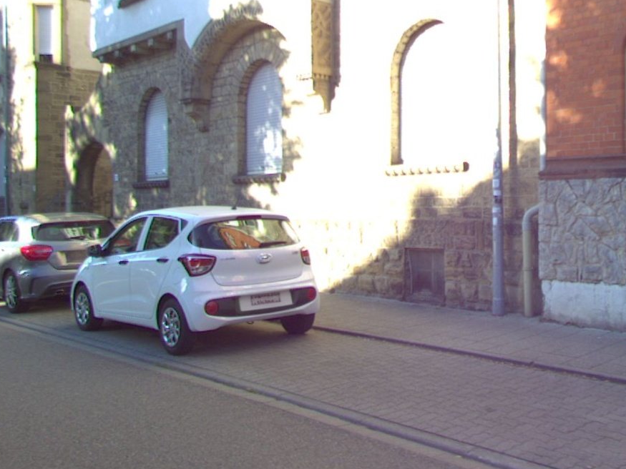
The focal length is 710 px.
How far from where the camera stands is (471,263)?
9.30 metres

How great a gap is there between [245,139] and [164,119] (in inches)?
133

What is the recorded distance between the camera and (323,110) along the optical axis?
11536 mm

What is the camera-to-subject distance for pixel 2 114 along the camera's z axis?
24260 mm

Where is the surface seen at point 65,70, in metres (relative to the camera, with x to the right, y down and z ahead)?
(-7.14, -4.74, 22.55)

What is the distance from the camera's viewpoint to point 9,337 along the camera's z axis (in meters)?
9.60

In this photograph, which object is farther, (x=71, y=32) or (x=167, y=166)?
(x=71, y=32)

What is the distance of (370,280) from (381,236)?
2.28 feet

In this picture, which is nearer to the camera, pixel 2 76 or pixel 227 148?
pixel 227 148

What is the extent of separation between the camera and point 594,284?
750 centimetres

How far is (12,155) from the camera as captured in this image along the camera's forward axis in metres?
23.6

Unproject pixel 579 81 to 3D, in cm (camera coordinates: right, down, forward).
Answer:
(298, -168, 760)

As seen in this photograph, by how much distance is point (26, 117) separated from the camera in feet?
74.0

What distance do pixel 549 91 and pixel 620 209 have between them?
1.77m

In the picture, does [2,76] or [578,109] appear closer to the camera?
[578,109]

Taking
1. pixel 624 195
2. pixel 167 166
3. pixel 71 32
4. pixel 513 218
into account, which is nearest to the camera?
pixel 624 195

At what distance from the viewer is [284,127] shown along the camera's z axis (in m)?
12.6

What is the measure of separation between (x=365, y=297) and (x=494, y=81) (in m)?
3.91

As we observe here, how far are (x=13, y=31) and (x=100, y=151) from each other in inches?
258

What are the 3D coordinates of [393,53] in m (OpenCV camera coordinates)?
(1.19, -2.59, 10.40)

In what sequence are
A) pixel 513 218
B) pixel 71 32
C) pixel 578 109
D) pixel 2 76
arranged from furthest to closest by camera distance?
pixel 2 76 > pixel 71 32 > pixel 513 218 > pixel 578 109

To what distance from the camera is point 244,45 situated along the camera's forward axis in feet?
44.3

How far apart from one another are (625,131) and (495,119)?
179 cm
